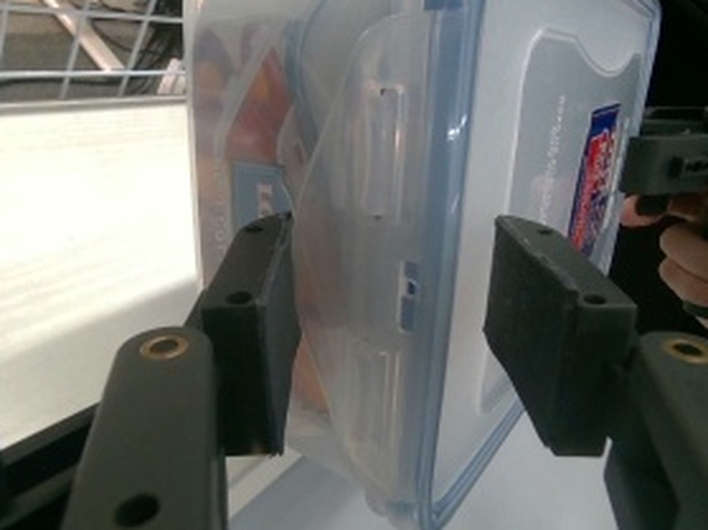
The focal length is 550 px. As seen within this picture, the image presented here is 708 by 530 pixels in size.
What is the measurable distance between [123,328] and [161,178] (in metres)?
0.177

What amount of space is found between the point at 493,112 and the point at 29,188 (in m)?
0.406

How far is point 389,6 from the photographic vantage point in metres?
0.106

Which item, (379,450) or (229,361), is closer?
(229,361)

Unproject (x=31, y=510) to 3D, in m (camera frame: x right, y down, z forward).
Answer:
(-0.037, 0.028, 0.063)

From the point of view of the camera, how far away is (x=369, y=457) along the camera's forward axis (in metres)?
0.153

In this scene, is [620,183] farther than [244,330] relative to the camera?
Yes

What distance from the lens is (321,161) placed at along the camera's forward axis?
132 mm

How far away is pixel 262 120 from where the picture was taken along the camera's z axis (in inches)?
5.76

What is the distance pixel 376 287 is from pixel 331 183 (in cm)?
2.7

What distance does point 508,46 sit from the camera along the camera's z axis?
13.2 centimetres

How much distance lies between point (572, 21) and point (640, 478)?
14.8cm

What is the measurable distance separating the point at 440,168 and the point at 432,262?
0.066 feet

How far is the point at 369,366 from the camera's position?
0.139 metres

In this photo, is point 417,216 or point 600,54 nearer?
point 417,216

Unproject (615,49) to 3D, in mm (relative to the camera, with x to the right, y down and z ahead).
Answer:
(101, -83, 211)

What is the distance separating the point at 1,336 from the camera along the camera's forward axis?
333 millimetres

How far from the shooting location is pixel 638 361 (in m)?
0.075

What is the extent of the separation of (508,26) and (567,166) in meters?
0.082

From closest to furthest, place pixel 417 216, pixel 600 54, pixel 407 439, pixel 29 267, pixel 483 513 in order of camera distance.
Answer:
1. pixel 417 216
2. pixel 407 439
3. pixel 600 54
4. pixel 29 267
5. pixel 483 513

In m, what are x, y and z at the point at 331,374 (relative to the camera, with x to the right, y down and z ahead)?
(-0.006, 0.030, 0.150)

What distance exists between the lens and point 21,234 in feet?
1.285

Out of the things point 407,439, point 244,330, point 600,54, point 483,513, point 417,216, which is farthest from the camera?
point 483,513
